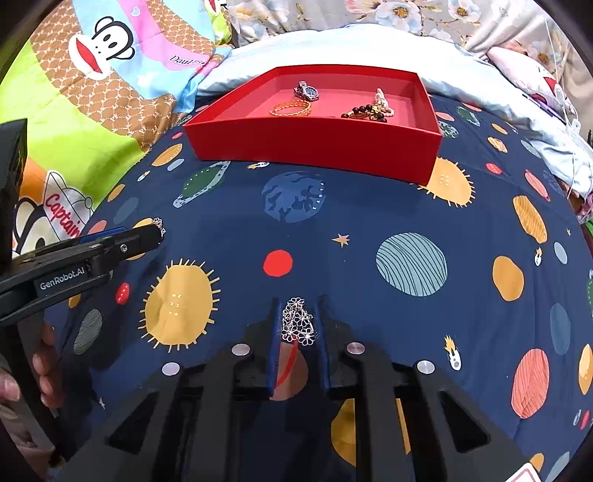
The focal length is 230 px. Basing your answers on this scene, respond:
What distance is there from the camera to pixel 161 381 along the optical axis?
56 millimetres

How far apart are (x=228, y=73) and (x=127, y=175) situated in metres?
0.312

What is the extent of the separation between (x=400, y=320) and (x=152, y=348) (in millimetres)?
157

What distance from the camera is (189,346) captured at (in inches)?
4.76

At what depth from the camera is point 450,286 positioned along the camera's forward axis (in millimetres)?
119

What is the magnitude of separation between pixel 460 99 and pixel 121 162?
24.03 inches

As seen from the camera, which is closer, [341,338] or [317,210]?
[341,338]

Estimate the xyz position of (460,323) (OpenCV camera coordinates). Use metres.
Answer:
(0.096, 0.043, 0.105)

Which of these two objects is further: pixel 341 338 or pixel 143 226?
pixel 143 226

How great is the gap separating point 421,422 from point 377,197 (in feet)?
0.497

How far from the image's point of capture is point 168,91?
32.8 cm

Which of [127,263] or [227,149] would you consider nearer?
[127,263]

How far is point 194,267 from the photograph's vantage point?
15.4cm

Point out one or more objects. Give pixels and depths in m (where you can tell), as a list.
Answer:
- red tray (315, 145): 0.173 m
- silver flower bracelet (298, 322)
- watch (307, 91): 0.283 m
- gold bangle (290, 108)

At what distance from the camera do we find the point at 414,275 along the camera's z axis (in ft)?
0.418

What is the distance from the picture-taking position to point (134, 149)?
0.297m

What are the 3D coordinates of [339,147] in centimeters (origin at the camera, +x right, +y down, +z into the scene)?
(3.3, -8.0, 16.6)

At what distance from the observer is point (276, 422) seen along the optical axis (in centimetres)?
9.3
